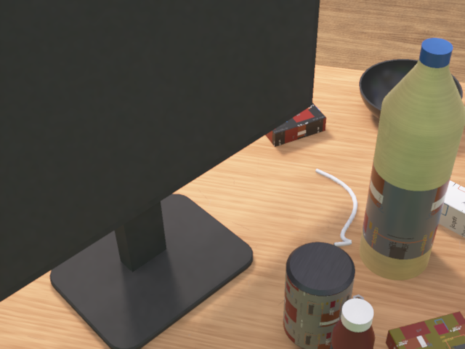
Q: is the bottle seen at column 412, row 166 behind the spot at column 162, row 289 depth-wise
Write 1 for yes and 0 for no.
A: 0
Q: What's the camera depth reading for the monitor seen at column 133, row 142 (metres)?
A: 0.738 m
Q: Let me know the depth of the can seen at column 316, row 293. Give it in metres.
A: 0.721 m
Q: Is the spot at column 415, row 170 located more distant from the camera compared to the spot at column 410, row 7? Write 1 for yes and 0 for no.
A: 0
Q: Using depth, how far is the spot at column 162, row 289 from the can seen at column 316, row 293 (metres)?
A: 0.216 m
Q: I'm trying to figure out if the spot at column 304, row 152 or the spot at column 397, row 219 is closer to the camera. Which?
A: the spot at column 397, row 219
